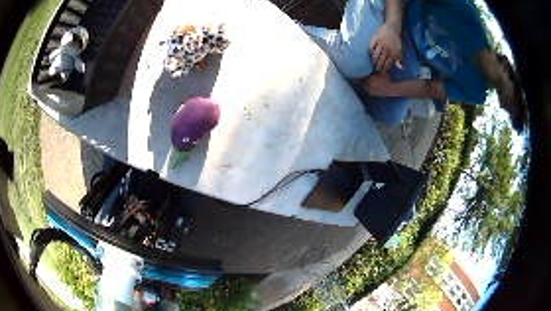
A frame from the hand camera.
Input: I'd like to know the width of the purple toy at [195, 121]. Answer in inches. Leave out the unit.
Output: 3.2
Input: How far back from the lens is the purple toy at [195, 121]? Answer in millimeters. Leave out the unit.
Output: 284
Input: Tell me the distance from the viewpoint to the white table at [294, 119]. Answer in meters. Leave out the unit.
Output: 0.444
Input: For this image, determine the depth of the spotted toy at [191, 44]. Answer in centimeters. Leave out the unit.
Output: 23.1
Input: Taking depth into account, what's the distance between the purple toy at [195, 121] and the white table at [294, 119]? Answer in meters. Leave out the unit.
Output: 0.289
